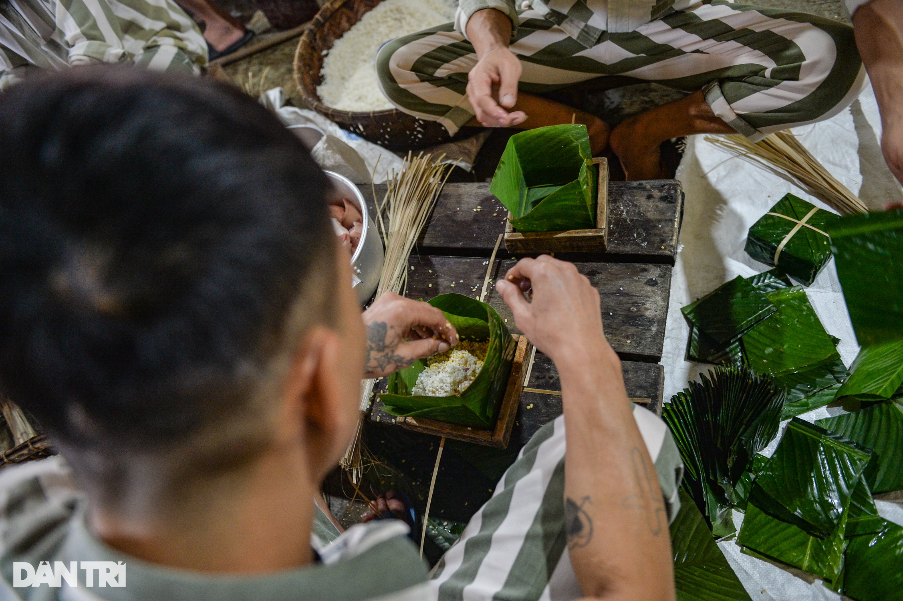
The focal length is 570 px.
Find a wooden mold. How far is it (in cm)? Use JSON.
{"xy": [472, 432], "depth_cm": 81.9}
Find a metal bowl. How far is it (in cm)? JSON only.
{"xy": [367, 243], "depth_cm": 95.8}
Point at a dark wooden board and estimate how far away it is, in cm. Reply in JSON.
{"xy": [627, 220], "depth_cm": 94.8}
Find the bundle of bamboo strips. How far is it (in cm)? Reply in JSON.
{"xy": [398, 247], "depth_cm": 104.4}
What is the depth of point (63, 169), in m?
0.41
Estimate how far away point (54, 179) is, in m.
0.41
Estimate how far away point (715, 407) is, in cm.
96.5
